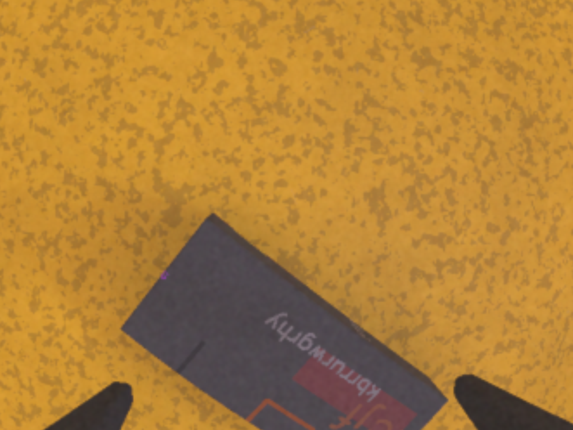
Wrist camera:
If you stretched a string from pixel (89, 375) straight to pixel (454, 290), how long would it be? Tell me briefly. Around 16.5 centimetres.
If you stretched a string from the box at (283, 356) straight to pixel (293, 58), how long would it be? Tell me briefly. Around 11.5 centimetres.
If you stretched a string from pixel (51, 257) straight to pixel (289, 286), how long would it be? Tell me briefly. Around 10.3 centimetres.
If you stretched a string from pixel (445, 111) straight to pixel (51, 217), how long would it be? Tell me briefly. Around 17.3 centimetres.
